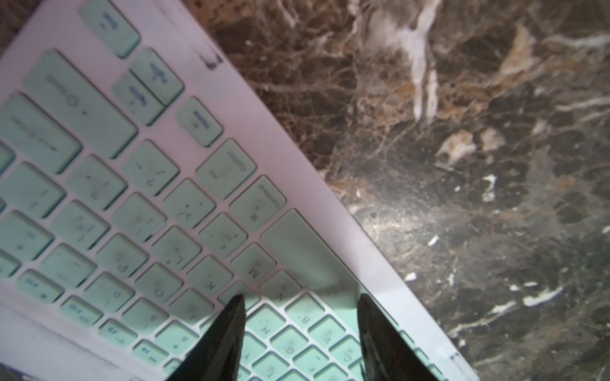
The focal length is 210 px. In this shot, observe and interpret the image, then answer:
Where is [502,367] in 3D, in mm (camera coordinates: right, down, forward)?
(124, 105, 132)

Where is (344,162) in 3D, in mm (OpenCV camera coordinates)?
(17, -8, 85)

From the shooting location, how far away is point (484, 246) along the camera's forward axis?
0.338 ft

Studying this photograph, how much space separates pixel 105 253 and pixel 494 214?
167 millimetres

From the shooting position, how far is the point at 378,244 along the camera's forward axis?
3.85 inches

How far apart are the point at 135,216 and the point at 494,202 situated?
15.0 cm

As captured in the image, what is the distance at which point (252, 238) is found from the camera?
3.45 inches

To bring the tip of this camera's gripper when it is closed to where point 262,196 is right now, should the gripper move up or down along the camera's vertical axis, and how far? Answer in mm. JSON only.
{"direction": "up", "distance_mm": 46}

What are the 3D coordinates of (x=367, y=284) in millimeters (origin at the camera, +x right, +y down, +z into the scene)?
(32, 44, 102)

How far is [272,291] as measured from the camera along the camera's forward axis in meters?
0.096

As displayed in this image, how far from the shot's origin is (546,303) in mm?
118

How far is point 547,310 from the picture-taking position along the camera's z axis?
12.0 centimetres

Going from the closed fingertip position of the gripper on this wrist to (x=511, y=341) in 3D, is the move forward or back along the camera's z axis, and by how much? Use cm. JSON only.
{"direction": "forward", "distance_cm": 3.0}

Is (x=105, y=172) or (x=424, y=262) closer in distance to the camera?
(x=105, y=172)

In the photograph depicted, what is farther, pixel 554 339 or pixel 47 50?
pixel 554 339

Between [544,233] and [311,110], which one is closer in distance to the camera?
[311,110]

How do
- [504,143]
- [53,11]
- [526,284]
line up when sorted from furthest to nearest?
[526,284] → [504,143] → [53,11]

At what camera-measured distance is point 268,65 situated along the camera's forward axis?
0.073 meters

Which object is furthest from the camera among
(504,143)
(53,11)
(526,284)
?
(526,284)

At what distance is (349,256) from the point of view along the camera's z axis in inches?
3.78

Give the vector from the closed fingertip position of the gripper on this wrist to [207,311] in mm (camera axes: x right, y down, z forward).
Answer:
(-42, 3, 2)

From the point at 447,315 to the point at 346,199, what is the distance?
0.088m

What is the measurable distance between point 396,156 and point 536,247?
0.090m

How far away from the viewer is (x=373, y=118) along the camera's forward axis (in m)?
0.081

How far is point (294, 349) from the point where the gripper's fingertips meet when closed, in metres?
0.031

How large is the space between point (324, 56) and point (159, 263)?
3.86 inches

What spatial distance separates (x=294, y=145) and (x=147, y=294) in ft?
0.283
